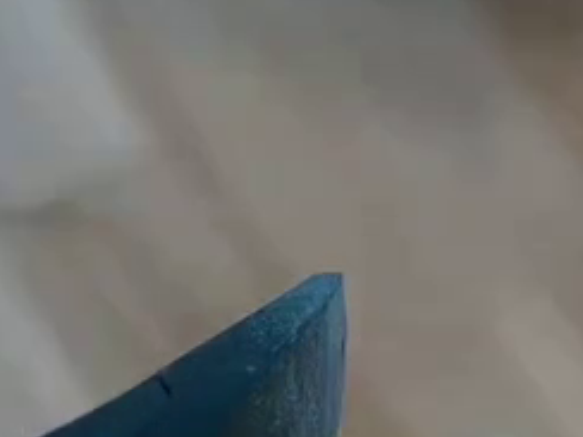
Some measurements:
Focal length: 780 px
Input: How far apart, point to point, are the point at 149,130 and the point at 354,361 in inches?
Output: The point at 354,361 lies at a distance from the point at 149,130 of about 3.0 inches.
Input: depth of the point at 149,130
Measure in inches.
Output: The point at 149,130 has a depth from the camera of 8.0 inches.
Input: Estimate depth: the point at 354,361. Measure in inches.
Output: Along the camera's viewing axis, the point at 354,361 is 7.7 inches out.
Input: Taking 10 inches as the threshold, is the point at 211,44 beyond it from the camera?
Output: nope
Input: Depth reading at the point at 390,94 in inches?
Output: The picture puts the point at 390,94 at a depth of 7.9 inches.
